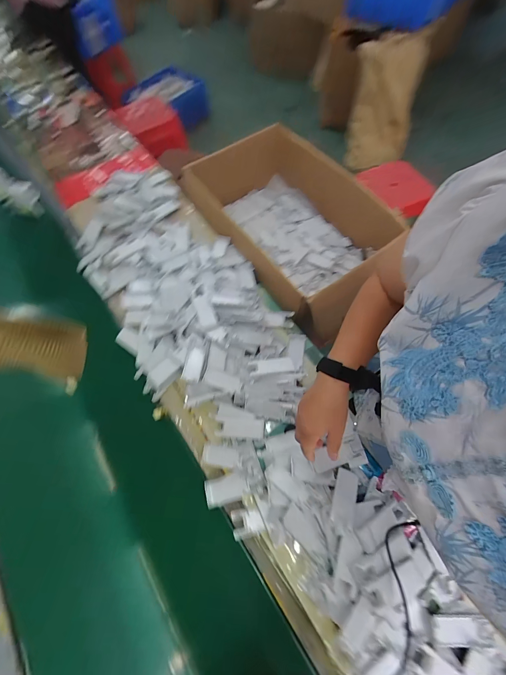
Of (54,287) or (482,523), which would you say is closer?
(482,523)

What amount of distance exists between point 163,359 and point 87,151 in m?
0.957

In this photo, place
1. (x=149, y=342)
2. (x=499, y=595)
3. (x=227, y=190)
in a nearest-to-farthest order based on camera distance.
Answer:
(x=499, y=595) < (x=149, y=342) < (x=227, y=190)

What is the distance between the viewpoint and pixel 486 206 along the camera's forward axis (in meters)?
0.188

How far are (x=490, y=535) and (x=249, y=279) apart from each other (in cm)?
61.2

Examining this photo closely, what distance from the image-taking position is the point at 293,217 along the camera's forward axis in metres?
0.937

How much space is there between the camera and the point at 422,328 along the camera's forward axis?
24.3cm

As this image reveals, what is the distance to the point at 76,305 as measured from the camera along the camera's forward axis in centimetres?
114.0

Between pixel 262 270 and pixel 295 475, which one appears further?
pixel 262 270

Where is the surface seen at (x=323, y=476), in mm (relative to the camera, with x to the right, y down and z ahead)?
(134, 263, 539)

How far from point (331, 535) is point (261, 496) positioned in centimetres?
13.8

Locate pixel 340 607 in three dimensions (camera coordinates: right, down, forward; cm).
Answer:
(14.2, 44.0, 46.3)

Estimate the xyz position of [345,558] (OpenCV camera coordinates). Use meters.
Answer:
(0.157, 0.376, 0.483)

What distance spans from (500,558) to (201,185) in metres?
0.836

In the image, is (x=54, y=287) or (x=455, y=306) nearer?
(x=455, y=306)

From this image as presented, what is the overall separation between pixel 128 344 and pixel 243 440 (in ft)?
1.160

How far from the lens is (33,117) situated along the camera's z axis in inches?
41.60

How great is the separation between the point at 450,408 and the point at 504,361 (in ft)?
0.187

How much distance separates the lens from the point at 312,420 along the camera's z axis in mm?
414

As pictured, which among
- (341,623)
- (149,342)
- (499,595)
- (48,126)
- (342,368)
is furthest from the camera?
(48,126)

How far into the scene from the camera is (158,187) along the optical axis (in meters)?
0.865

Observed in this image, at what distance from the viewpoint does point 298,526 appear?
0.507 meters

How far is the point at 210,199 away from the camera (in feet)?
2.369
